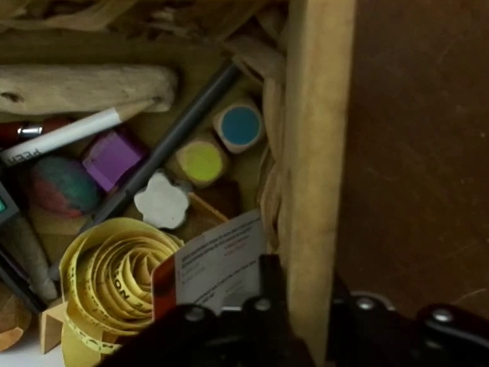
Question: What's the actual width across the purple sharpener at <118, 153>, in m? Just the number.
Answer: 0.028

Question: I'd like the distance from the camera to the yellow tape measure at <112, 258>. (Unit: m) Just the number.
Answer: 0.217

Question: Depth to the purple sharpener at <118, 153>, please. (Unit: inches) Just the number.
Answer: 8.8

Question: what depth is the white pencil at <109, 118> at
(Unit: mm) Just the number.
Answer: 217

